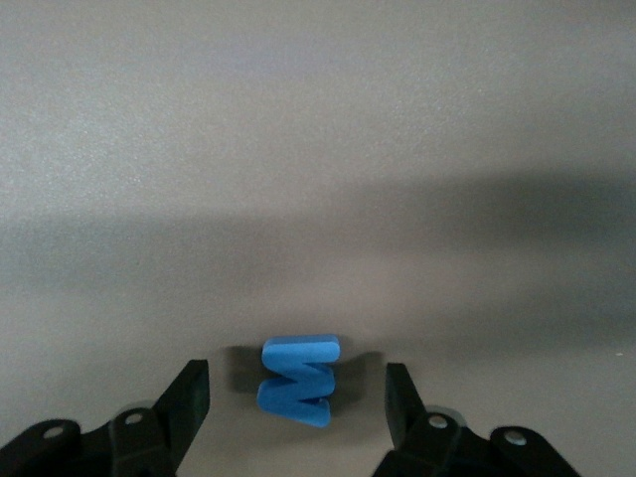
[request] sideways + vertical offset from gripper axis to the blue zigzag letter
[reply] It needs 0.1 centimetres to the left and 0.1 centimetres down.
